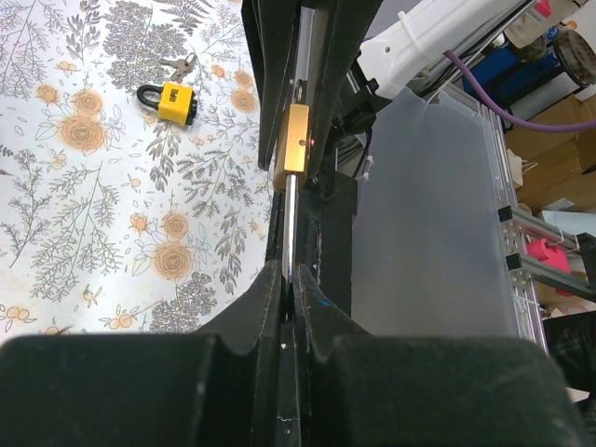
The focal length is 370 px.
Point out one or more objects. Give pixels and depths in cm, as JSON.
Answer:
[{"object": "small yellow padlock", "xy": [175, 101], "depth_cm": 43.7}]

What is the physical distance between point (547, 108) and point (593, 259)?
1657 mm

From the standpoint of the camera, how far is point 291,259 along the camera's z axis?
0.132 meters

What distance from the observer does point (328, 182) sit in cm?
54.4

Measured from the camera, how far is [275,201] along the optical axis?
0.487 metres

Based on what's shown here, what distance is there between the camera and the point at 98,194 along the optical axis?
1.257 ft

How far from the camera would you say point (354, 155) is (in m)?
0.601

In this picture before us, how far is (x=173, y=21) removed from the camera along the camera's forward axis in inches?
20.22

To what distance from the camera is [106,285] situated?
357mm

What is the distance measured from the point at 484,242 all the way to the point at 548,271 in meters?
0.162

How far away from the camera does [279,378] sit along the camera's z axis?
0.412 metres

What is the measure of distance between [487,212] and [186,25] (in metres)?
0.653

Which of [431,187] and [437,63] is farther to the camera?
[437,63]

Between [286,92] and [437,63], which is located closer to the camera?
[286,92]

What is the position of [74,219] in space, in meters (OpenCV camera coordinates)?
(-0.217, -0.008, 0.363)

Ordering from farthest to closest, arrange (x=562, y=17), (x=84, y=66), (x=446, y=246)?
(x=562, y=17) > (x=446, y=246) > (x=84, y=66)

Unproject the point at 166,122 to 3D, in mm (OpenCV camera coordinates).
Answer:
(-155, -130, 452)

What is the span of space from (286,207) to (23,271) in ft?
1.029
